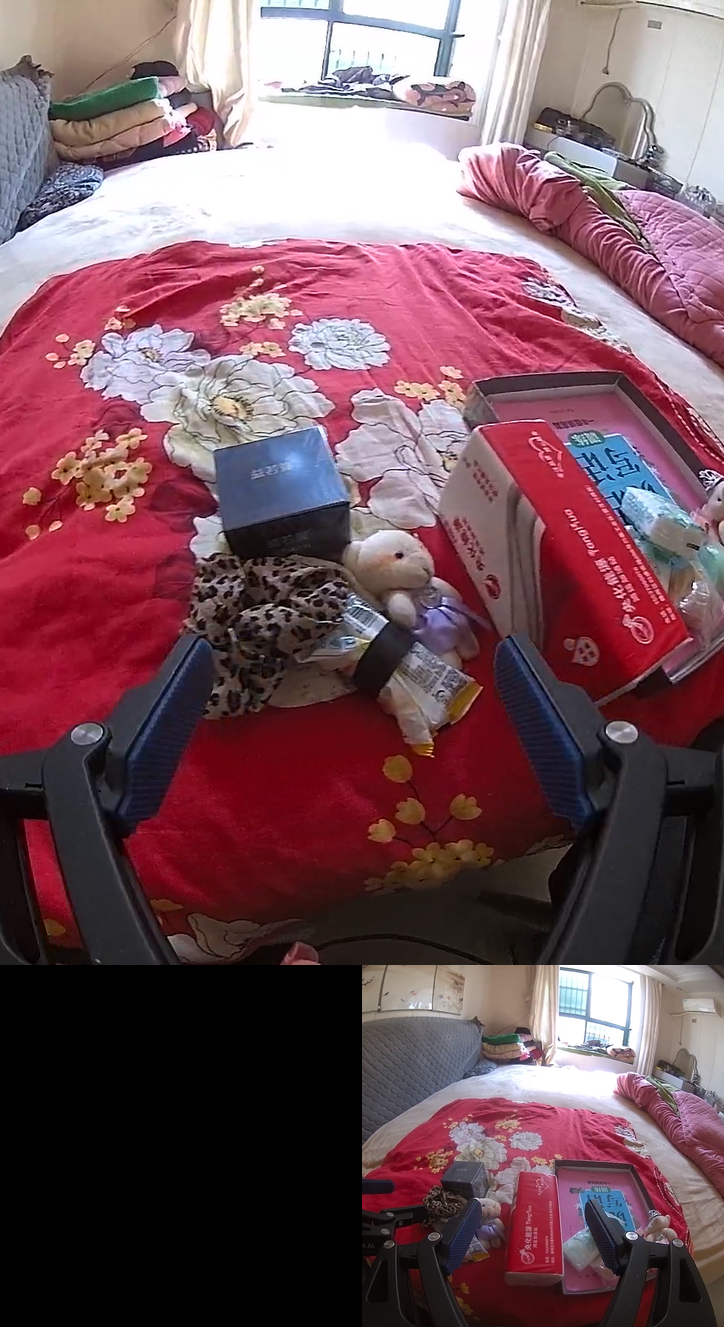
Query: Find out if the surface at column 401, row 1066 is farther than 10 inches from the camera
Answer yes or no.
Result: yes
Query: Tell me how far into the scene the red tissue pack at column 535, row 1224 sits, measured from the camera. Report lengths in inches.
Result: about 8.6 inches
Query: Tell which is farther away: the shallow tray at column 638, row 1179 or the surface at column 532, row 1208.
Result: the shallow tray at column 638, row 1179
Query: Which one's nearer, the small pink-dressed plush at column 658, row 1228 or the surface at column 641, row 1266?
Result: the surface at column 641, row 1266
